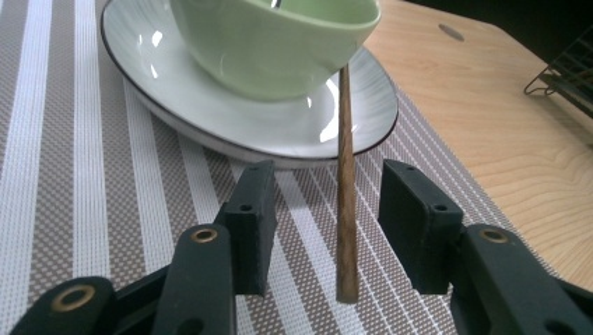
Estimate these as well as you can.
I want to know how far the pale plate seen at <182, 105> is from the camera. (Unit: inches) Leave out the unit.
6.4
Based on this photo, what's the distance between the striped placemat seen at <76, 183> and the green bowl seen at <272, 42>? (Unit: inches) Leave out the unit.
4.0
i need the depth for the green bowl seen at <272, 42>
(Unit: inches) Leave out the unit.
5.3
Estimate the camera's range to the spot at pixel <155, 74>. (Unit: inches) Leave out the unit.
6.7
Compute the depth of the striped placemat seen at <76, 183> in camera coordinates. (Unit: inches) Leave out the unit.
5.0
Of the spot at pixel <154, 235> and the spot at pixel <523, 229>, which sits deeper in the scene?
spot at pixel <523, 229>
